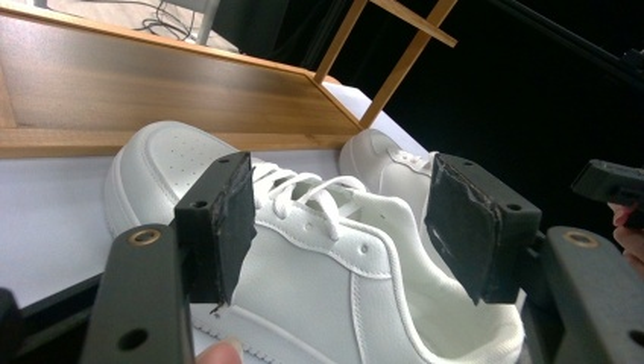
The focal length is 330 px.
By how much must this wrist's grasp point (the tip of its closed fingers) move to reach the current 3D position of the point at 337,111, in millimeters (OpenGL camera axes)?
(23, 117, -461)

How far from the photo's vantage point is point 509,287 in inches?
3.17

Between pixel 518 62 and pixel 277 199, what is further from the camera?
pixel 518 62

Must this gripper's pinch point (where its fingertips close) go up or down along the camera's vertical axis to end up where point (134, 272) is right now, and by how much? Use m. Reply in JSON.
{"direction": "down", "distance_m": 0.021}

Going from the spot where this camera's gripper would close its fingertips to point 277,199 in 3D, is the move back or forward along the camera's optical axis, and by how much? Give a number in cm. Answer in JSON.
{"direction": "forward", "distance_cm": 6.8}

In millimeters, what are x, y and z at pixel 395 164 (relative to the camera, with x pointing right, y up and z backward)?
(78, 19, -350)

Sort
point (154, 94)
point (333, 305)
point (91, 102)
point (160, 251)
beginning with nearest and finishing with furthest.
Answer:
point (160, 251), point (333, 305), point (91, 102), point (154, 94)

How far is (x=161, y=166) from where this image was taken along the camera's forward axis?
0.20m

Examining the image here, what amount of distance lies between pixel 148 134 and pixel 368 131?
0.886 ft

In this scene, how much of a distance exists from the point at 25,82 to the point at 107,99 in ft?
0.18

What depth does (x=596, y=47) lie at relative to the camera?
3.351 feet

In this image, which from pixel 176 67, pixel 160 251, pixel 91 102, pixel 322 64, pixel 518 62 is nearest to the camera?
pixel 160 251

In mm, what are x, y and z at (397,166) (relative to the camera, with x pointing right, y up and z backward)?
(79, 17, -348)

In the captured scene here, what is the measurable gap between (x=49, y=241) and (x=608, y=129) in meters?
1.35

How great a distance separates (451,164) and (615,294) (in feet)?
0.17

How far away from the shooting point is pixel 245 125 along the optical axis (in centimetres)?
38.1

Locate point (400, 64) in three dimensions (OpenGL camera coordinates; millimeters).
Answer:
(120, 181, -504)

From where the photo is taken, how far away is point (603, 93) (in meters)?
1.02

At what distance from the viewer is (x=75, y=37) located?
34.1 cm

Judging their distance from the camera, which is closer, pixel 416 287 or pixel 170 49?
pixel 416 287

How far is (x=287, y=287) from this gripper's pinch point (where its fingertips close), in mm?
89

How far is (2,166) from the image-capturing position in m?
0.21

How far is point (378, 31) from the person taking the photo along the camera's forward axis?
166.8cm

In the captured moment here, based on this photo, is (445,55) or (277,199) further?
(445,55)

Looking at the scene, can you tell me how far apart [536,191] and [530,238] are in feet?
4.20

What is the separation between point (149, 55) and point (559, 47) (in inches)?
48.72

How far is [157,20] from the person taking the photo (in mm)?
2125
